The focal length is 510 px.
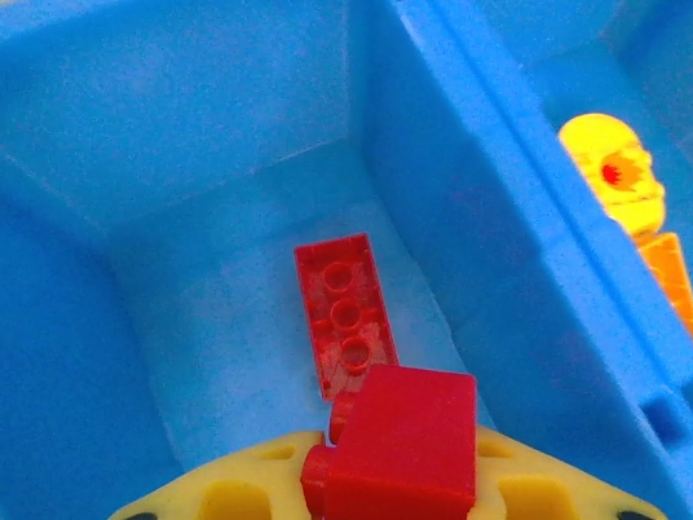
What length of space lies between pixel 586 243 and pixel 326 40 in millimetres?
122

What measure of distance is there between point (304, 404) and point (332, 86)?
0.440ft

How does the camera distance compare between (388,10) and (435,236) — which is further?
(435,236)

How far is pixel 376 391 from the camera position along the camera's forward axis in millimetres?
81

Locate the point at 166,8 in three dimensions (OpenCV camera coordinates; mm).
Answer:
(-53, -74, 152)

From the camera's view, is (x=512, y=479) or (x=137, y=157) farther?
(x=137, y=157)

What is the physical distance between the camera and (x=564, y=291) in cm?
11.8

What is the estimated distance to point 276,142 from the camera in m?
0.23

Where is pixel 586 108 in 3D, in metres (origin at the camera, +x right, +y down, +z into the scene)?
(0.125, -0.079, 0.259)

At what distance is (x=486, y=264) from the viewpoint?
15.6cm

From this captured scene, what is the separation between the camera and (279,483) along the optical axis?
0.07 meters

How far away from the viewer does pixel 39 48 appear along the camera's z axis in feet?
0.48

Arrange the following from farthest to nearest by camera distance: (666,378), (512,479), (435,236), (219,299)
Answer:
1. (219,299)
2. (435,236)
3. (666,378)
4. (512,479)

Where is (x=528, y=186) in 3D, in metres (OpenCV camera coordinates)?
(0.046, -0.018, 0.126)

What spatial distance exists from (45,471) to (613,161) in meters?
0.23

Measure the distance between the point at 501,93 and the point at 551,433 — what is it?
0.11 metres

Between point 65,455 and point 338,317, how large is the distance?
10.4 centimetres

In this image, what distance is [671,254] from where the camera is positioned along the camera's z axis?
19.6cm

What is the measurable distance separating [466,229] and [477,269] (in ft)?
0.05

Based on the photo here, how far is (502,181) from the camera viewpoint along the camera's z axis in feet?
0.42

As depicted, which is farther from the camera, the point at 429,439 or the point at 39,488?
the point at 39,488

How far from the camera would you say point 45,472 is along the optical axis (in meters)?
0.13

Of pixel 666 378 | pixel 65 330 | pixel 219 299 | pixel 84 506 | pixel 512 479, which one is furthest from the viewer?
pixel 219 299
